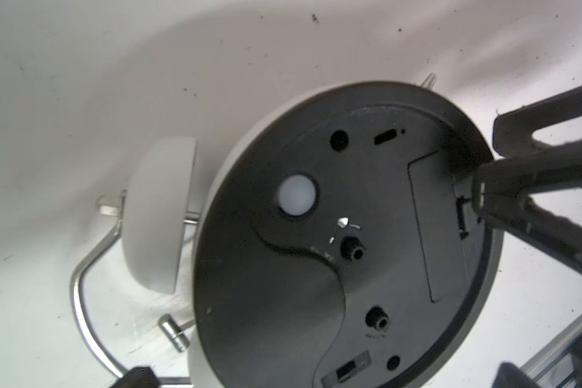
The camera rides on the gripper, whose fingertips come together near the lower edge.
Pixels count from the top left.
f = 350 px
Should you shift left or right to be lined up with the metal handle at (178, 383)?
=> left
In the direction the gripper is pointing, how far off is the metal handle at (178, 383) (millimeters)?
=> 43
